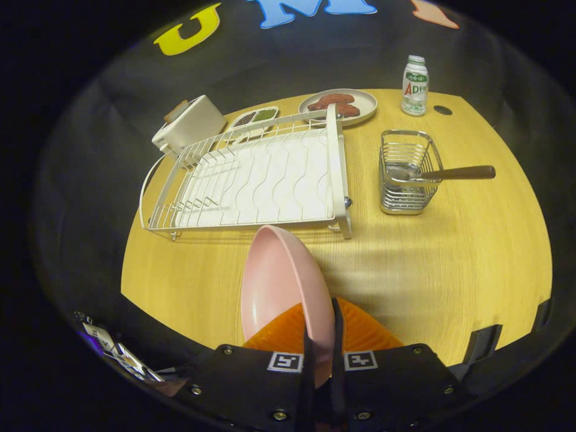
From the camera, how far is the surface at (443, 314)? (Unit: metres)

0.164 m

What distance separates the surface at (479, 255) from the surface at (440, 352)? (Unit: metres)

0.173 m

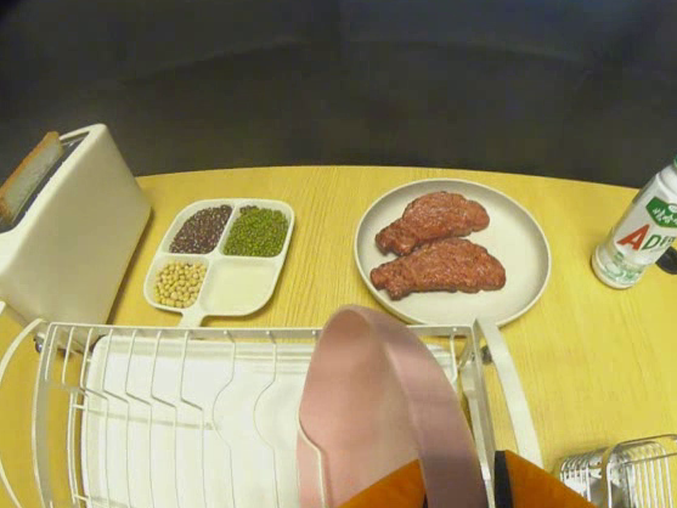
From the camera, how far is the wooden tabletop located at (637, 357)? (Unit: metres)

0.301 m

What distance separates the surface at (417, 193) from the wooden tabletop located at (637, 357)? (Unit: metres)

0.319 m

